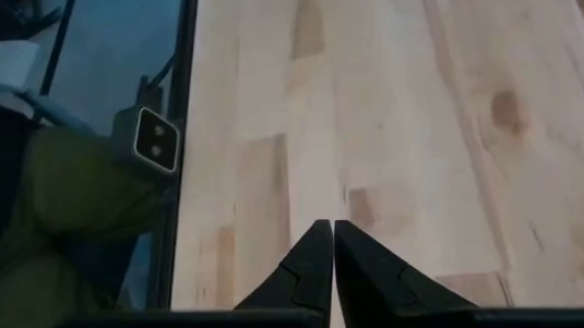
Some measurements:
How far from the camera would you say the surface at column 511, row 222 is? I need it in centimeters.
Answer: 20.2 centimetres from the camera.
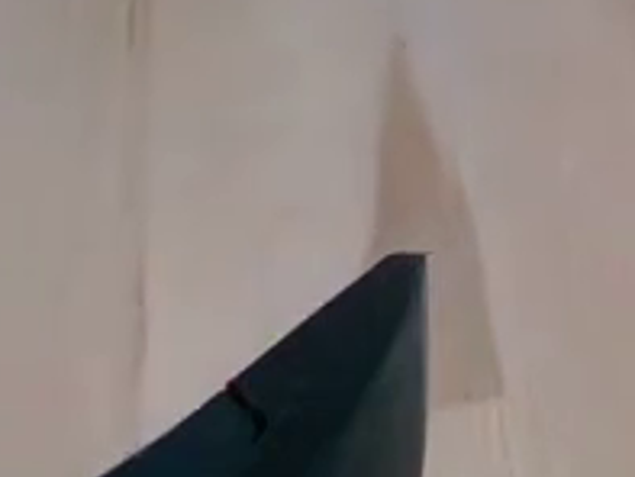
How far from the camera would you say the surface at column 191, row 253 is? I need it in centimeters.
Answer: 26.9 centimetres from the camera.
